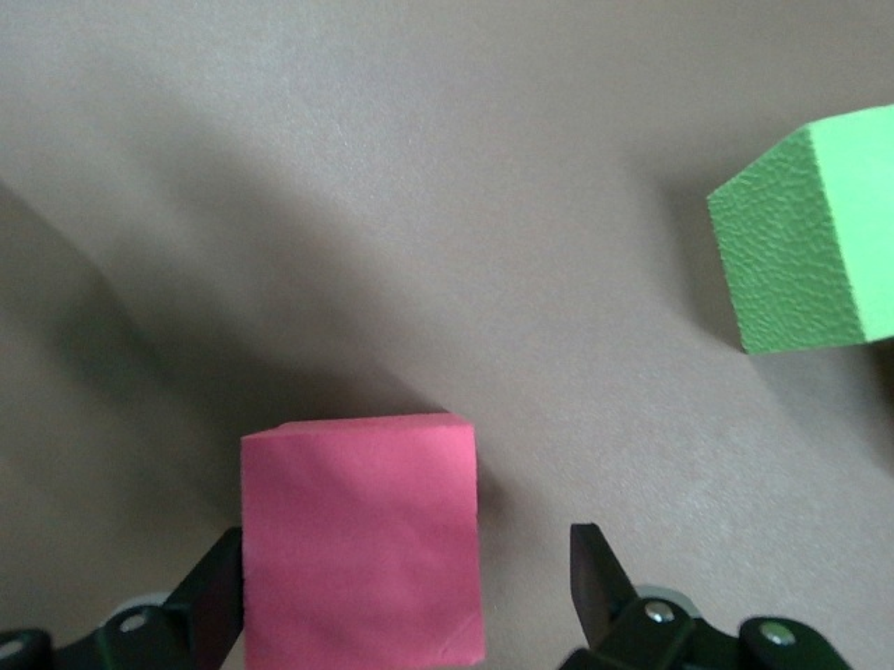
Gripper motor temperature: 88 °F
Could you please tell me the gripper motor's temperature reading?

The gripper motor temperature reads 88 °F.

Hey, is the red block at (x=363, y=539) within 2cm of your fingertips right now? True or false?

False

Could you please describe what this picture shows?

A pink block sits near the black fingers of a gripper on a plain greyish surface, with a green block off to the right and soft shadows across the scene.

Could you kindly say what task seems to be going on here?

The gripper seems to be picking up or putting down a block.

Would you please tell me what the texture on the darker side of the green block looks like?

It has a bumpy, wrinkled texture.

